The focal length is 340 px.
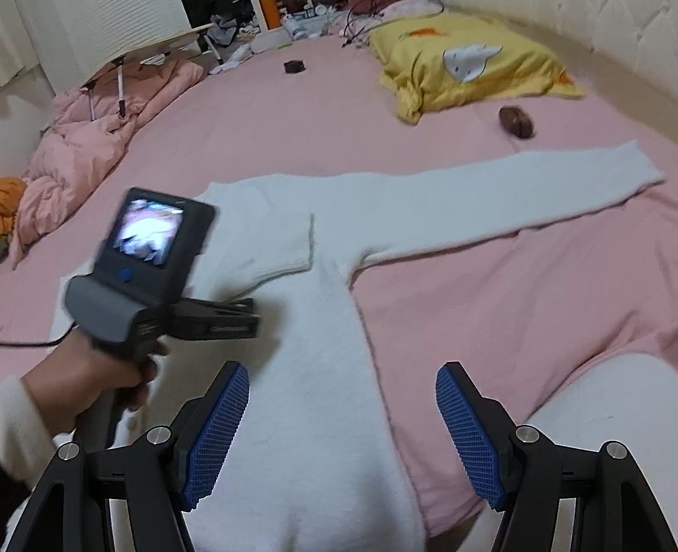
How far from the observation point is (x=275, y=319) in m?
0.318

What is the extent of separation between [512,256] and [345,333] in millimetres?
185

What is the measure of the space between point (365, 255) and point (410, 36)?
60.9 cm

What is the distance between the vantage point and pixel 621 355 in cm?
19.3

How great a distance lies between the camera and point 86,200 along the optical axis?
71.6 centimetres

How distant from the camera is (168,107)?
108.1 centimetres

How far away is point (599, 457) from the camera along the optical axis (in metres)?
0.061

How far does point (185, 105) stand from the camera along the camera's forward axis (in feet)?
3.316

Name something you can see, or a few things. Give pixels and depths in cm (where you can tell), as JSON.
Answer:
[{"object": "pink bed", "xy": [533, 298], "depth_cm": 26.6}, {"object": "yellow pillow", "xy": [468, 64], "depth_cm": 49.5}, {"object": "padded white headboard", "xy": [615, 25]}, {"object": "white knit cardigan", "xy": [326, 385], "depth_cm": 25.7}, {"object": "crumpled pink quilt", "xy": [92, 145], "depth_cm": 73.7}]

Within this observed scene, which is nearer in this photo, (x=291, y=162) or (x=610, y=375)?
(x=610, y=375)

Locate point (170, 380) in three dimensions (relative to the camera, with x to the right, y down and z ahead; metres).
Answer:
(-0.173, 0.106, 0.301)

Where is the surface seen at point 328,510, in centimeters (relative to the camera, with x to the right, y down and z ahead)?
(-0.8, 17.4, 20.6)

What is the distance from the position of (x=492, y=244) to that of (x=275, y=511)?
32.1 centimetres

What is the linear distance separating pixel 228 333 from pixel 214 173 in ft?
1.410

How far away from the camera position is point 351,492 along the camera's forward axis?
20.8cm

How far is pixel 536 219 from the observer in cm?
32.4

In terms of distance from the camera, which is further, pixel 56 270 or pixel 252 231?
pixel 56 270

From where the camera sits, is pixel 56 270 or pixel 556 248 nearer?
pixel 556 248
